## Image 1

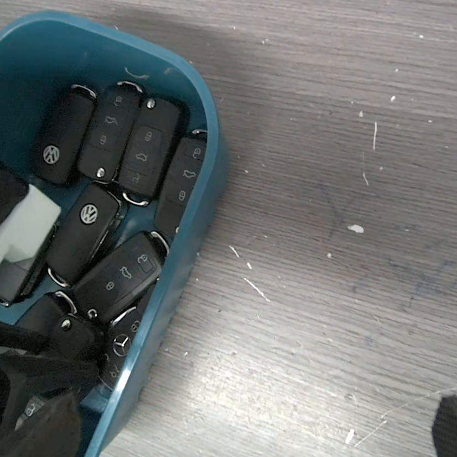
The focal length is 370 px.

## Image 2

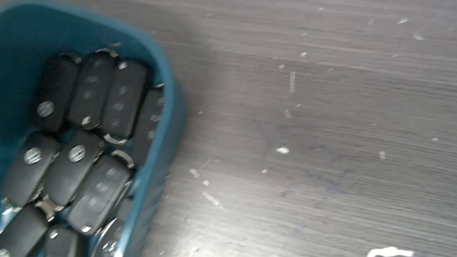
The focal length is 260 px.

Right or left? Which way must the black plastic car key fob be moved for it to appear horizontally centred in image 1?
Right.
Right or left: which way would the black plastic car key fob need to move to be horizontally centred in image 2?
Right.
